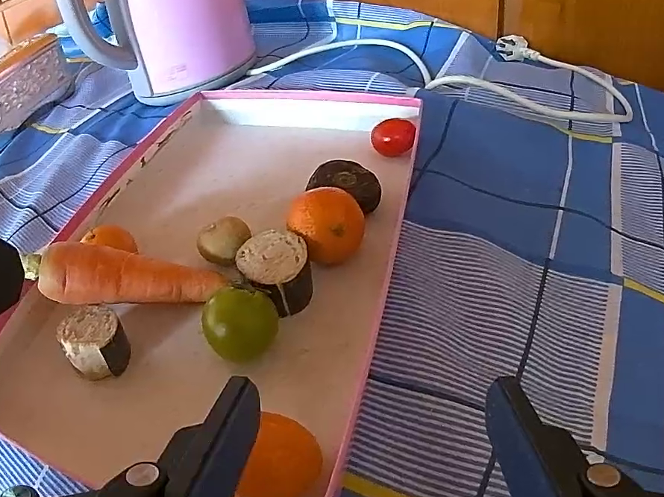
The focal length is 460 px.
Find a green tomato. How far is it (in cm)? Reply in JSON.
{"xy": [238, 323], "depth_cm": 18.1}
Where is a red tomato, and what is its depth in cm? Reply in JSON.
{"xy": [393, 136], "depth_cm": 29.7}
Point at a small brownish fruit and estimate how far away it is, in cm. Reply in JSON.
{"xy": [223, 239], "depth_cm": 22.7}
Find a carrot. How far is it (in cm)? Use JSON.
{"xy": [124, 274], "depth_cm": 19.0}
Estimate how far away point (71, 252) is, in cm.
17.7
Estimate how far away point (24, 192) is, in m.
0.329
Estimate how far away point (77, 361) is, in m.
0.175
